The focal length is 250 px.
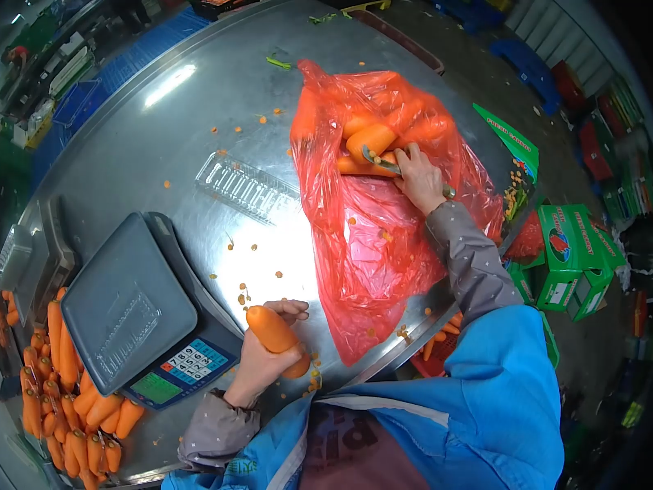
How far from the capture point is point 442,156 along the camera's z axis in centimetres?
44.5

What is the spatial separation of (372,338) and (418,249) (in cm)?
19.4

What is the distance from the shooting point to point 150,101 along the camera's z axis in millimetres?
509

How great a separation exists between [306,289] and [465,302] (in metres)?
0.290

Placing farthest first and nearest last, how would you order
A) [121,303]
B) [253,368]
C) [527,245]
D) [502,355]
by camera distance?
[527,245] → [121,303] → [253,368] → [502,355]

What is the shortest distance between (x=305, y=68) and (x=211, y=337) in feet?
1.900

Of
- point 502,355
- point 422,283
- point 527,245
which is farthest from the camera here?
point 527,245

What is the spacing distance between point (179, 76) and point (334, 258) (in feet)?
2.322

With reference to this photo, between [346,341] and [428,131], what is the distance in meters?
0.436

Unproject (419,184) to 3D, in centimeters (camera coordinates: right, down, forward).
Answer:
(16.7, -10.6, 41.5)

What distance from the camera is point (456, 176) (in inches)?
17.34

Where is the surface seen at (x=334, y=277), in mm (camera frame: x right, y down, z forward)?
(14, 58, 444)

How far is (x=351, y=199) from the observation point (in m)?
0.503

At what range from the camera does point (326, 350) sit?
469mm

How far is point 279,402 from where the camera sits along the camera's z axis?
0.450 m

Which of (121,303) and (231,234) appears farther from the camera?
(231,234)

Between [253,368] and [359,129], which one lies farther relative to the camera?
[359,129]

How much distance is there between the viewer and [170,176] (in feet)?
1.600

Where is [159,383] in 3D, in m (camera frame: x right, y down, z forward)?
(-0.323, 0.278, 0.358)

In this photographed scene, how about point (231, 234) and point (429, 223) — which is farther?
point (231, 234)

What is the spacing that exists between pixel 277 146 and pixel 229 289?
32.6 centimetres

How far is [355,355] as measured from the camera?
1.477 ft

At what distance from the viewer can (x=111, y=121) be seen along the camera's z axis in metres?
0.496
